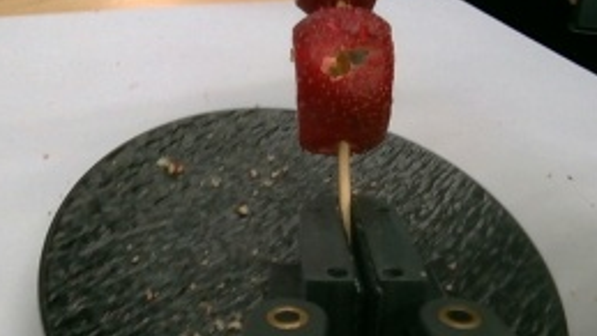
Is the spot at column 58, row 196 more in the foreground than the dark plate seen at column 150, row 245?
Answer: no
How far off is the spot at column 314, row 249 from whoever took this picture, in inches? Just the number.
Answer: 3.4
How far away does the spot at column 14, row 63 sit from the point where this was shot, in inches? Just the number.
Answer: 12.6
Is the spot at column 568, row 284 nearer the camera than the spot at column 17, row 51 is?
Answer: yes
